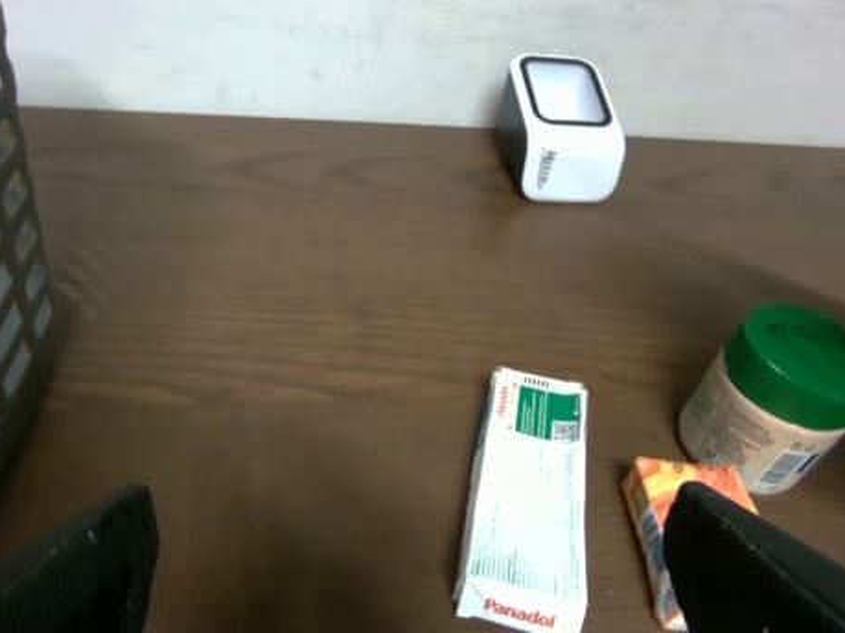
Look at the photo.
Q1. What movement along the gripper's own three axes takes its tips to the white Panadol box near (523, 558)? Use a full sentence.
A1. The end effector reaches the white Panadol box near (523, 558) with its fingertips after moving 1.9 inches to the right, 5.5 inches down and 4.4 inches forward.

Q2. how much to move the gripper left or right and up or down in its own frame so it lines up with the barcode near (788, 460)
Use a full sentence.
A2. The sideways and vertical offset from the gripper's axis to the barcode near (788, 460) is 7.3 inches to the right and 4.9 inches down.

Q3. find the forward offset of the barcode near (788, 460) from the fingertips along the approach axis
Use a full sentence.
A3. The forward offset of the barcode near (788, 460) from the gripper's fingertips along the approach axis is 6.1 inches.

